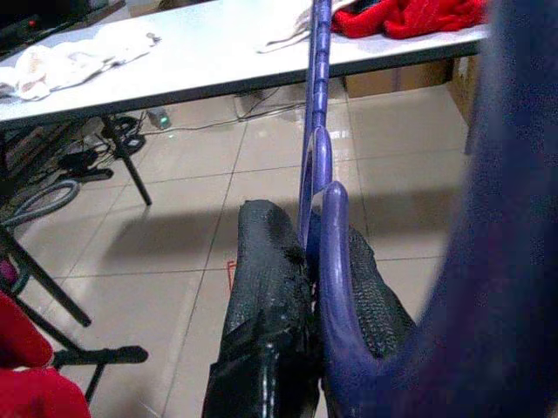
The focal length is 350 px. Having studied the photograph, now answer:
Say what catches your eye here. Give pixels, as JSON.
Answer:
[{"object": "purple wire hanger", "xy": [314, 104]}]

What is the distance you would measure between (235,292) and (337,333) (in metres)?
0.020

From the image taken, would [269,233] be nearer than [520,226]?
No

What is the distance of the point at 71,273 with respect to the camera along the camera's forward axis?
124.1cm

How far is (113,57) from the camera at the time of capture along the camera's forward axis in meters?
0.650

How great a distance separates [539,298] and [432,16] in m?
0.480

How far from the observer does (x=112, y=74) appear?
614mm

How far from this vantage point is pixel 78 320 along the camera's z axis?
1.043 metres

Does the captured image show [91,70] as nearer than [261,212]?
No

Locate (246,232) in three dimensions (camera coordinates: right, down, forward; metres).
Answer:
(-0.007, 0.006, 0.079)

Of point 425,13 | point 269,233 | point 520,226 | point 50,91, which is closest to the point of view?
point 520,226

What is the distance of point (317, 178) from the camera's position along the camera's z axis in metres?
0.097

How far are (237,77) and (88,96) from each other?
0.249 metres

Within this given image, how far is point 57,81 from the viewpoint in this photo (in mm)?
605

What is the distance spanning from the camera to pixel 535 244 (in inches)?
1.97

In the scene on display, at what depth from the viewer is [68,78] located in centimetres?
60.8

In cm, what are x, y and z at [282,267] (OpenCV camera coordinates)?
(0.1, 1.1, 6.6)

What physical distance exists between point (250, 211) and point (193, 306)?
3.341 feet
